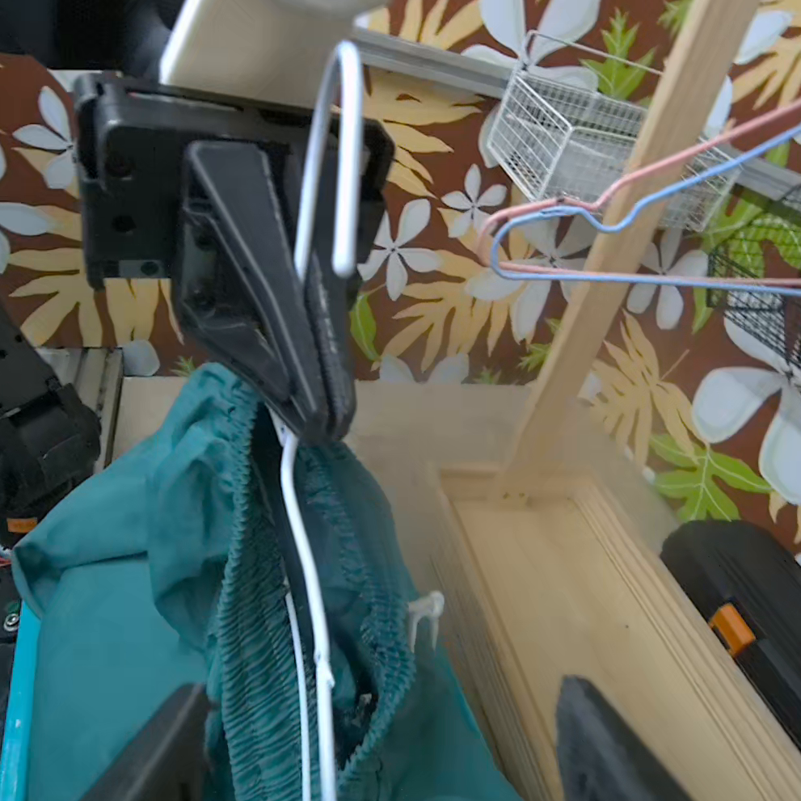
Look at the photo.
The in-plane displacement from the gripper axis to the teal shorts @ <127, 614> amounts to 0.145 metres left and 0.151 metres down.
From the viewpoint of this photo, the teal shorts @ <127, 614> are 0.308 metres away.
